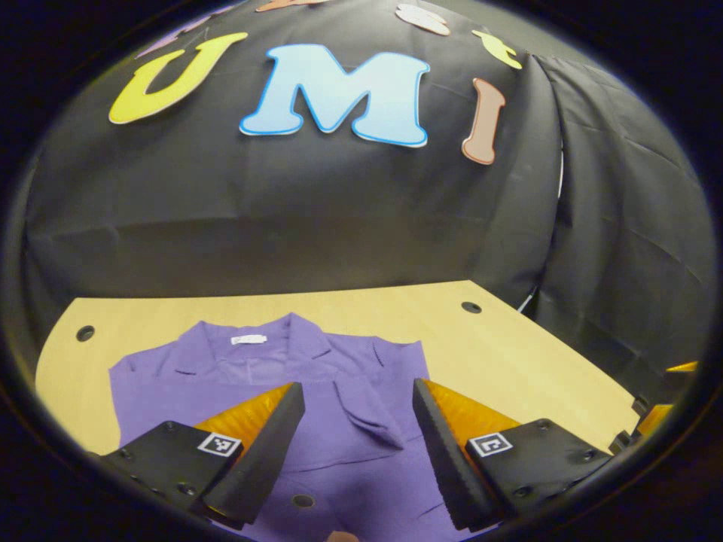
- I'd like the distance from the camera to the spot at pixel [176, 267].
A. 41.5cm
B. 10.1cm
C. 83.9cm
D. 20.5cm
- A
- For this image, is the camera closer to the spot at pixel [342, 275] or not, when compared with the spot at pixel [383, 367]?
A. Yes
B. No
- B
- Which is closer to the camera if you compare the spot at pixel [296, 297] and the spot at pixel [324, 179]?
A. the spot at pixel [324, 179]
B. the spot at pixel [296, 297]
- A
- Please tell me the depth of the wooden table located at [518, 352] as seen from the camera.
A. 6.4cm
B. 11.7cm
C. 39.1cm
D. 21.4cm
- C
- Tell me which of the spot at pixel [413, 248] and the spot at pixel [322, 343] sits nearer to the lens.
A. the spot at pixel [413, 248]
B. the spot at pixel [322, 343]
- B
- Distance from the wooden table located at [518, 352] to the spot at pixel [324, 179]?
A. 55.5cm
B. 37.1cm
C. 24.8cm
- A
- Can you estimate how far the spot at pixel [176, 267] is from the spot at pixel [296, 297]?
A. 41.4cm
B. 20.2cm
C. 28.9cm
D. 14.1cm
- C
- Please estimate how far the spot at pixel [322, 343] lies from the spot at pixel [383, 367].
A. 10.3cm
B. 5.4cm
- A
